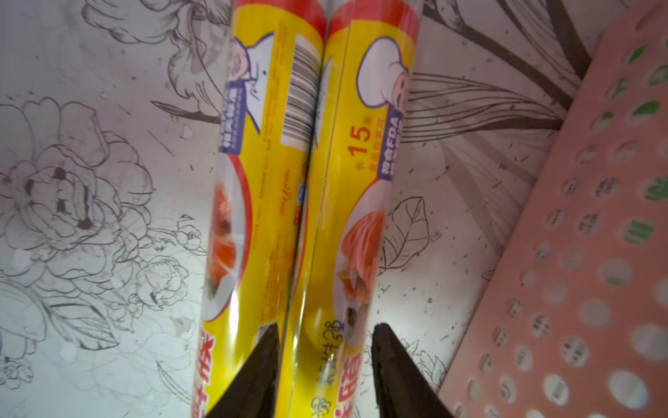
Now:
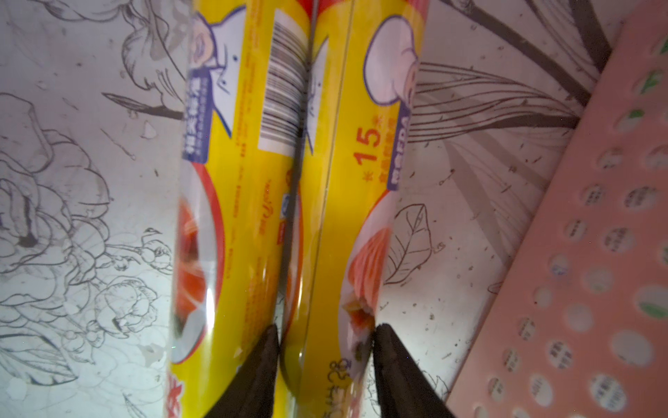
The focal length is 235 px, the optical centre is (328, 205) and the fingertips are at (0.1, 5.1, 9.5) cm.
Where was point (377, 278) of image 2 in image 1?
[370, 255]
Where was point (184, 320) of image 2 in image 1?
[217, 283]
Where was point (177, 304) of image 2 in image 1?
[211, 270]
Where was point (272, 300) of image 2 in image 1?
[288, 272]
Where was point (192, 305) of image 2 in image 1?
[224, 271]
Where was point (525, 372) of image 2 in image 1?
[511, 345]
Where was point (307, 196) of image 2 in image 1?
[313, 183]
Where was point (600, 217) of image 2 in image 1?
[576, 206]
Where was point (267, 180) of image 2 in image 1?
[286, 169]
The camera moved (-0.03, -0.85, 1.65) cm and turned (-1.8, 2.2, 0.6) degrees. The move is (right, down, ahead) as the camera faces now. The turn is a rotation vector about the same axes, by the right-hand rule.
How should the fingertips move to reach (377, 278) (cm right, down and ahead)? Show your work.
Same point in image 1: (370, 255)
Lens distortion: small
Corrected for the turn = (370, 255) rotated by (1.8, -2.2, -0.6) degrees = (361, 247)
Disparity in y = 247 − 278 = -31 px
Pixels from centre = 247 − 205 = 42 px
Depth = (focal length × move down − pixels from centre × move ahead) ÷ disparity = (235 × (-0.85) − 42 × 1.65) ÷ (-31) = (-199.75 − 69.3) ÷ (-31) = -269.05 ÷ (-31) = 8.7 cm
Right of the camera ≈ 1.8 cm
Down from the camera ≈ 2.5 cm
From the fingertips = (right, down, depth) − fingertips = (1.8, 2.5, 8.7) − (0.1, 5.1, 9.5) = (1.7, -2.6, -0.8) cm
Would the fingertips close on that exact spot? no
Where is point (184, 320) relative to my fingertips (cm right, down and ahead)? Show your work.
Same point in image 1: (217, 283)
Lens distortion: small
Corrected for the turn = (217, 283) rotated by (1.8, -2.2, -0.6) degrees = (208, 277)
Disparity in y = 277 − 320 = -43 px
Pixels from centre = 277 − 205 = 72 px
Depth = (focal length × move down − pixels from centre × move ahead) ÷ disparity = (235 × (-0.85) − 72 × 1.65) ÷ (-43) = (-199.75 − 118.8) ÷ (-43) = -318.55 ÷ (-43) = 7.4 cm
Right of the camera ≈ -4.5 cm
Down from the camera ≈ 3.4 cm
From the fingertips = (right, down, depth) − fingertips = (-4.5, 3.4, 7.4) − (0.1, 5.1, 9.5) = (-4.6, -1.7, -2.1) cm
Would the fingertips close on that exact spot? no
